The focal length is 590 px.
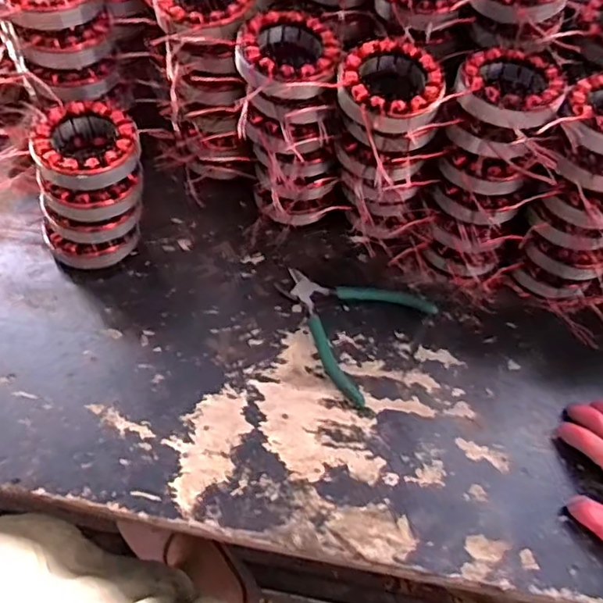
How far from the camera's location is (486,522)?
18.35 inches

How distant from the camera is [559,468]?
49.5 cm

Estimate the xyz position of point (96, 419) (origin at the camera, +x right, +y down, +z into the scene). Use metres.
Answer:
(-0.171, 0.099, 0.492)

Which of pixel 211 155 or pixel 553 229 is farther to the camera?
pixel 211 155

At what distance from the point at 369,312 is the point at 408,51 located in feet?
0.77

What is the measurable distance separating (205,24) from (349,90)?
0.14 m

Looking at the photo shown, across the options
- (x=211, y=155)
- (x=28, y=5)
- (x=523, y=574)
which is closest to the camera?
(x=523, y=574)

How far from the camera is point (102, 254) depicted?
1.845ft

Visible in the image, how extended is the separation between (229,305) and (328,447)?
16.8cm

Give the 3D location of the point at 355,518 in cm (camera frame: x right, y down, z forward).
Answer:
(4.2, 16.9, 45.8)

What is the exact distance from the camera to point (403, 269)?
0.60 m

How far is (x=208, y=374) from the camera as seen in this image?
1.721ft

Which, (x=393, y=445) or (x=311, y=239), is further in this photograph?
(x=311, y=239)

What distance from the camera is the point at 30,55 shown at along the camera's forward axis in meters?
0.53

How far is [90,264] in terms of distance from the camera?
563 millimetres

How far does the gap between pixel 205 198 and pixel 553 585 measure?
18.57 inches

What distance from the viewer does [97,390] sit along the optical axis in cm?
50.9

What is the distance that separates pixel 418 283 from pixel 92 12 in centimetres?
39.3

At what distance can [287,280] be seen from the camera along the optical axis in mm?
582

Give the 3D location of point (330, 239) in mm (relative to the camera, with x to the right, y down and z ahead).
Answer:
(31, -66, 622)

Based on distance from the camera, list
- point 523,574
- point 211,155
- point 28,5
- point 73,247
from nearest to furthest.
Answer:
point 523,574
point 28,5
point 73,247
point 211,155

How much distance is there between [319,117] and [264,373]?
0.23 meters
